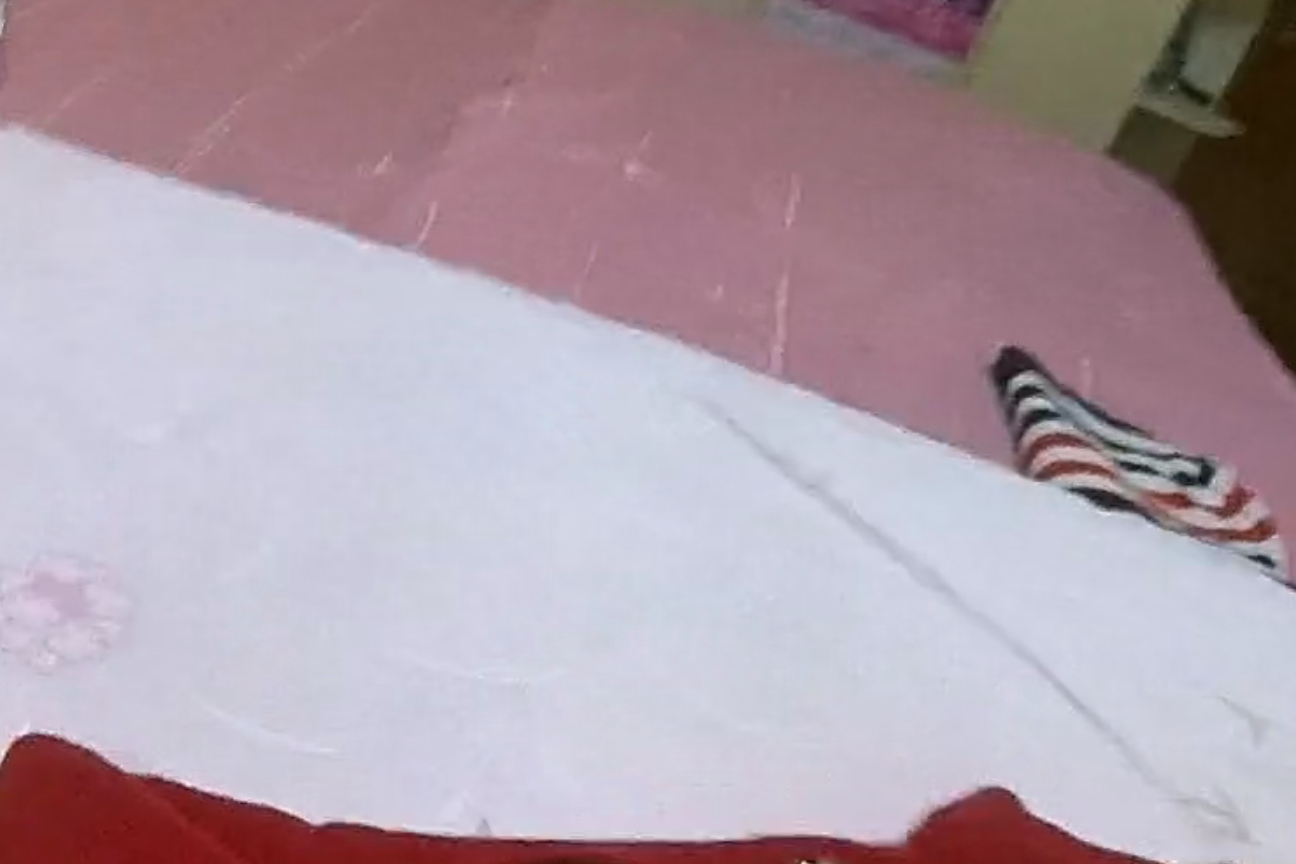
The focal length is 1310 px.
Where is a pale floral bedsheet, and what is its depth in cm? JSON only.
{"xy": [320, 505], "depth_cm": 26.3}
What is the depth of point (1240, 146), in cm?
277.0
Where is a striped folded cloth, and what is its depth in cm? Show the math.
Position in the image: (1144, 461)
Edges: (993, 395), (1288, 563)
Span in pixels = √((1288 − 993)² + (563 − 395)²) = 339 px
Physical span ≈ 26.5 cm
Depth = focal length × physical span / span in pixels = 1310 × 26.5 / 339 = 102.4 cm
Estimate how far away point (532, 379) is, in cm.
32.9
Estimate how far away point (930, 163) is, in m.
1.427
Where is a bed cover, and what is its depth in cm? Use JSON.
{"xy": [214, 470], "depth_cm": 25.8}
